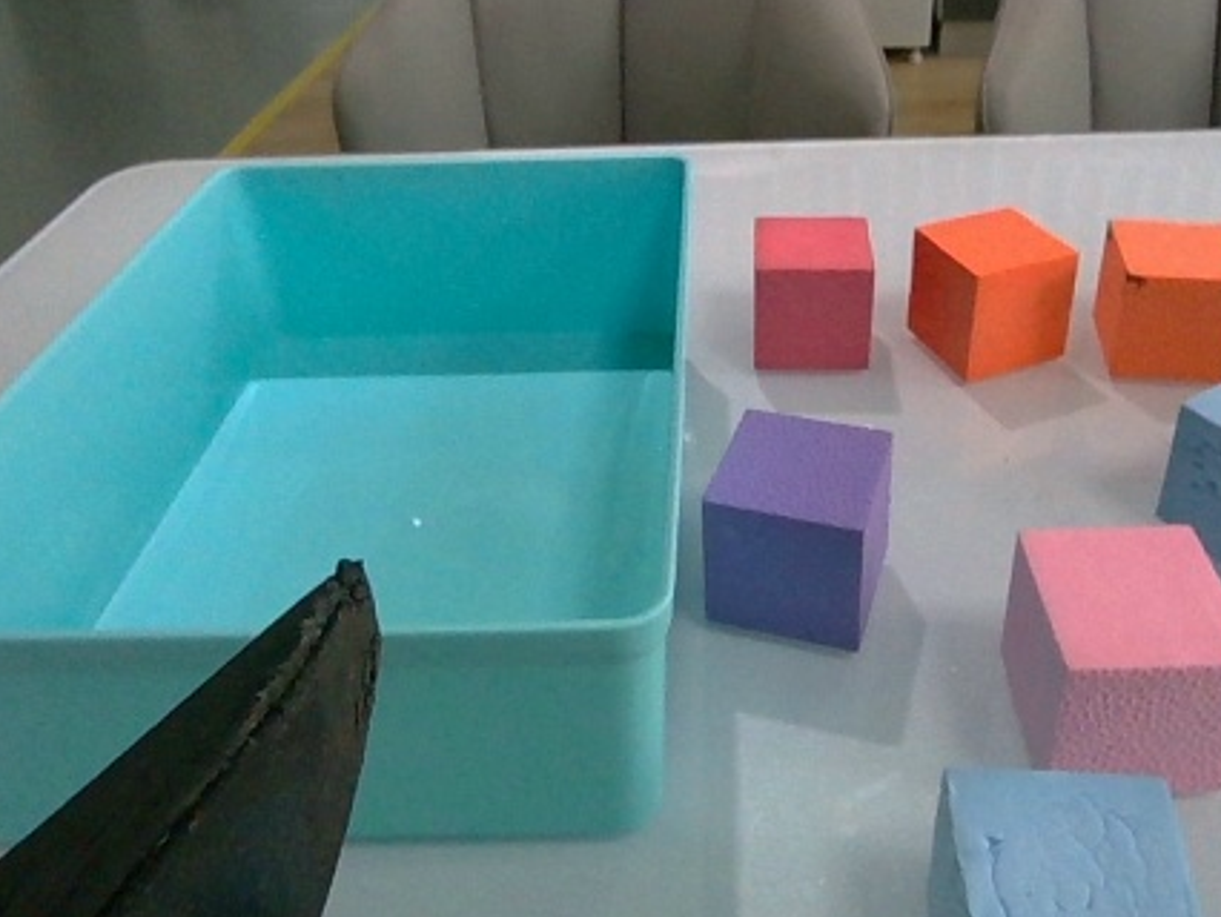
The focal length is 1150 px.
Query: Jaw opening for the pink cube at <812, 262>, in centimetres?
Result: 5.8 centimetres
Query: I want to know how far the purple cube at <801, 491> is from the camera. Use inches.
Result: 15.9 inches
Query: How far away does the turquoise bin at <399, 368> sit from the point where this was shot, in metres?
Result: 0.596 metres
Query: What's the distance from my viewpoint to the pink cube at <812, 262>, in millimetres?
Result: 559 millimetres
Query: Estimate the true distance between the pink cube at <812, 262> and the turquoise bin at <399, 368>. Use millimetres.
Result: 221 millimetres
